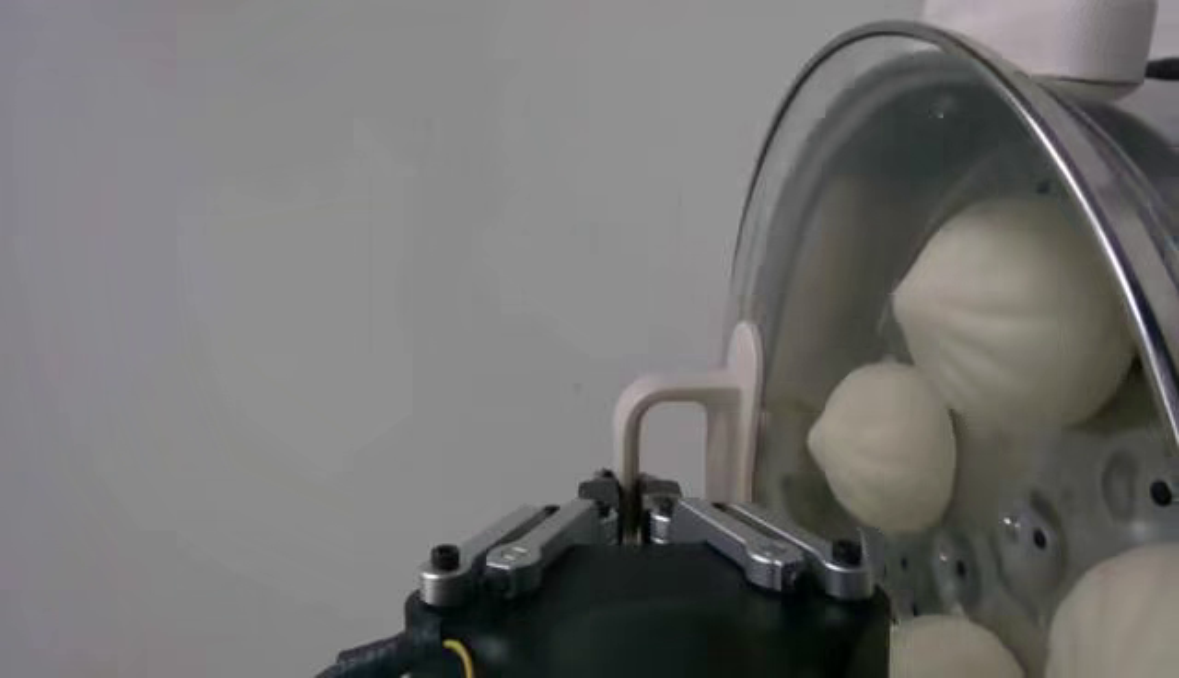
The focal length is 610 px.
Along the camera's viewing axis, the steamed baozi near x=881, y=432 is 26.2 cm out.
Side to side, the width of the steamed baozi near x=881, y=432 is about 5.8 cm.
